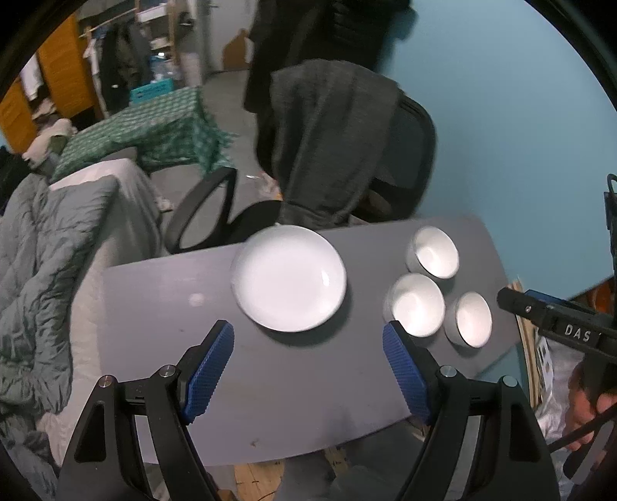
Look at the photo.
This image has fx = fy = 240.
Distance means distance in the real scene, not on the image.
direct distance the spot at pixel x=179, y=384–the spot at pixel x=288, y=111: 21 inches.
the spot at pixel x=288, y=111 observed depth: 17 inches.
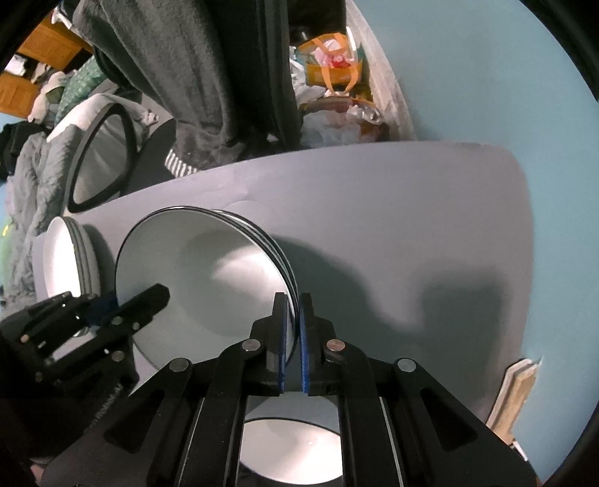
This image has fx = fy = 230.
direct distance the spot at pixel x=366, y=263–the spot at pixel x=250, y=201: 4 inches.
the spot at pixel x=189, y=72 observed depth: 9 inches.
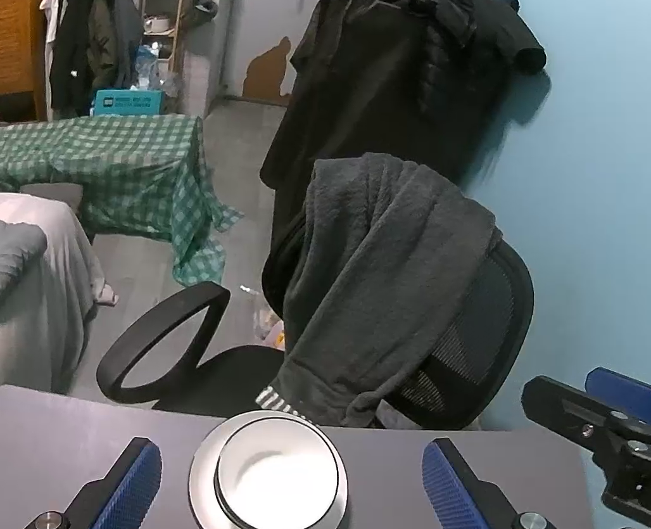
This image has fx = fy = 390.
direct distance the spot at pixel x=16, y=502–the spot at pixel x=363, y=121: 39 inches.
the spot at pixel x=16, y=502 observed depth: 10 inches.
